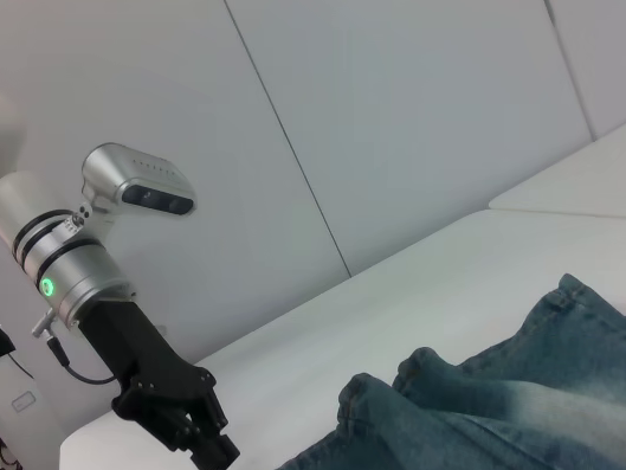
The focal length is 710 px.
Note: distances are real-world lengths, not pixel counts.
| line length pixel <301, 275> to pixel <197, 231> | 14.6 centimeters |
| distance between pixel <45, 348> and pixel <509, 244> | 54.7 centimeters |
| range to pixel <55, 75> | 80.3 centimeters |
| pixel <301, 275> depth (from camera) | 92.1 centimeters |
